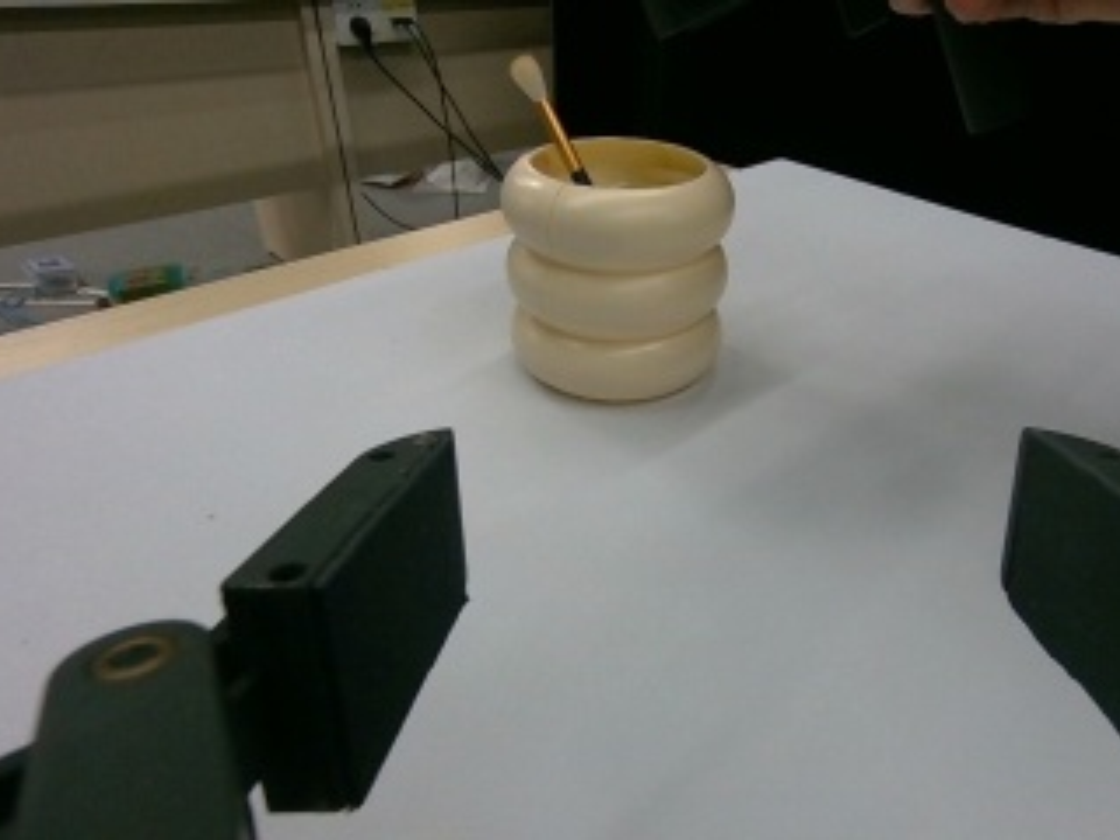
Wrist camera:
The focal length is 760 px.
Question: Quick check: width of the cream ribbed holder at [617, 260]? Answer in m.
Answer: I'd put it at 0.096 metres.

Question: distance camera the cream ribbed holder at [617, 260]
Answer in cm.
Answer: It's roughly 30.8 centimetres from the lens.

